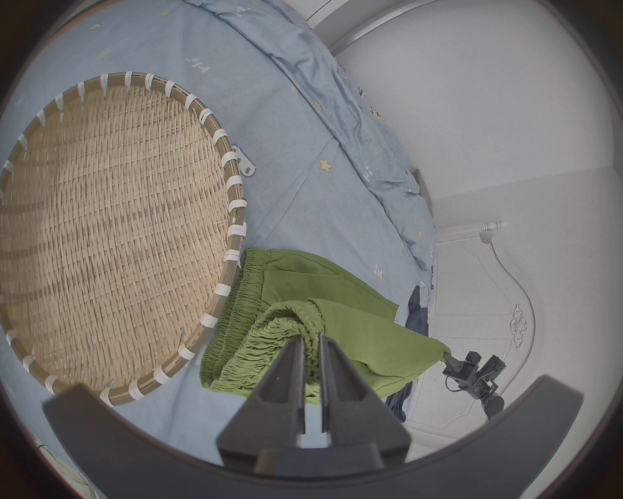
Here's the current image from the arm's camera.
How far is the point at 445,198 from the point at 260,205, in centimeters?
183.2 cm

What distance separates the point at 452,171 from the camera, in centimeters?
112.2 cm

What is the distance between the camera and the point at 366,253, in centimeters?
41.3 cm

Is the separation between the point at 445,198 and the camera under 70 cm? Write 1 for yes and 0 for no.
0

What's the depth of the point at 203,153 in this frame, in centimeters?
14.3 cm

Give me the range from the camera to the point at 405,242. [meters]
0.638 m

